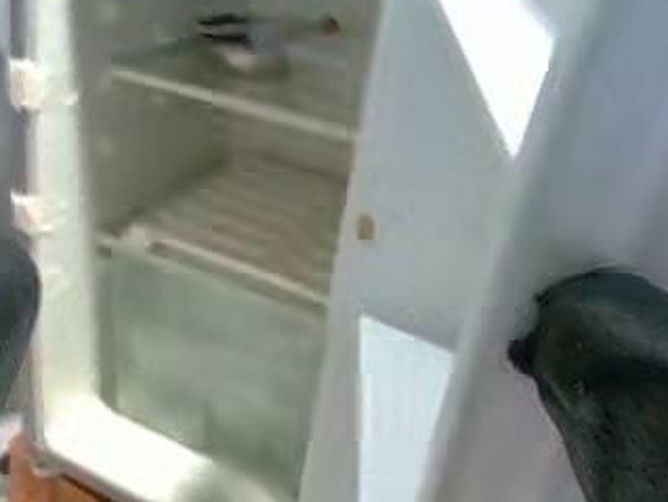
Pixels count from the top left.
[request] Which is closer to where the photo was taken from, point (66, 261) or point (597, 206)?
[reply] Point (597, 206).
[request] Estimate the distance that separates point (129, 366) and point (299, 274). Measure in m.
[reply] 0.24 meters.
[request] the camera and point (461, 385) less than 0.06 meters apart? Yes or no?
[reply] No.
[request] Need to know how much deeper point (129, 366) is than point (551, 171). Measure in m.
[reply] 0.80 meters.
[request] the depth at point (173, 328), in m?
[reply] 0.85 meters.
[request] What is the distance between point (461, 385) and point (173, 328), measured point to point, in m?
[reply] 0.76 meters.
